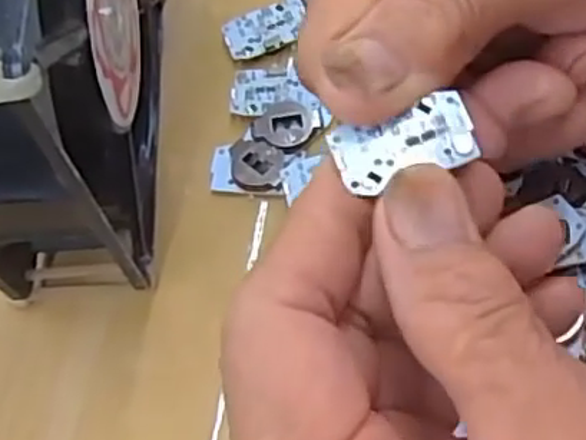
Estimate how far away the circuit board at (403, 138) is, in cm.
17.0
